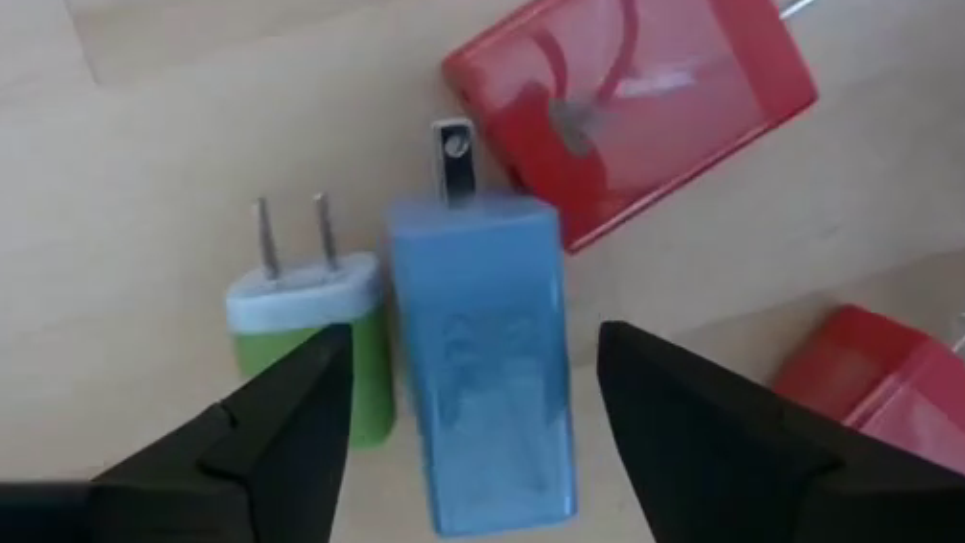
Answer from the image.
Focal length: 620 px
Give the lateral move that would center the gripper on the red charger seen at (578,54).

0.017 m to the right or so.

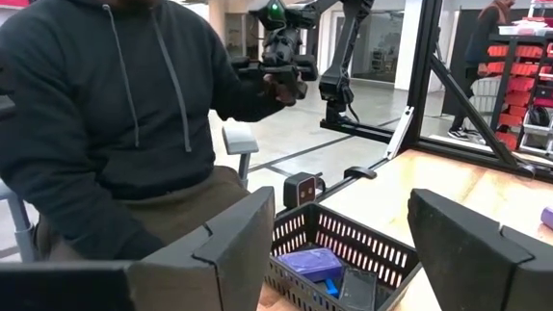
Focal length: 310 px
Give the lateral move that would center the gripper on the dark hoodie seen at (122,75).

0.272 m to the left or so.

